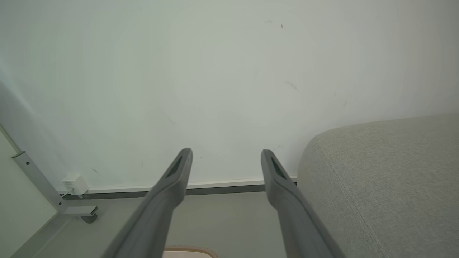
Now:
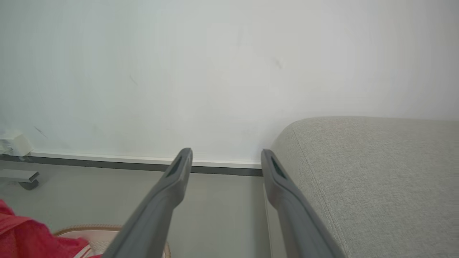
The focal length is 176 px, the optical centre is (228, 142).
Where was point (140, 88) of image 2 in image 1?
[177, 125]
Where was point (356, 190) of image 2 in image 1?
[382, 191]
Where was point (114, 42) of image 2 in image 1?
[153, 92]
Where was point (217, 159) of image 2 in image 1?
[249, 178]
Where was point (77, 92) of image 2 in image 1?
[126, 135]
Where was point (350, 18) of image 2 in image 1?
[352, 35]
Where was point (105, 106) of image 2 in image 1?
[148, 143]
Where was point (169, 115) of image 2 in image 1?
[202, 144]
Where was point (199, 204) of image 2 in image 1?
[238, 222]
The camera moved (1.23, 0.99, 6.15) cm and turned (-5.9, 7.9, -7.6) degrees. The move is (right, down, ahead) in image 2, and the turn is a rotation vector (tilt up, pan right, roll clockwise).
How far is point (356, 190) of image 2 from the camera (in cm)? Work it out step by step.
Match in image 1: (382, 191)
Lens distortion: too large to triangulate
Estimated depth ≈ 23.1 cm
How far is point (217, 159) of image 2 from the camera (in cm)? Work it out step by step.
Match in image 1: (249, 178)
Lens distortion: small
Without the rotation = (249, 178) rotated by (5.9, -7.9, 7.6) degrees = (221, 160)
Disparity in x = 221 - 217 = 4 px, too small to triangulate
Estimated depth ≈ 69.3 cm
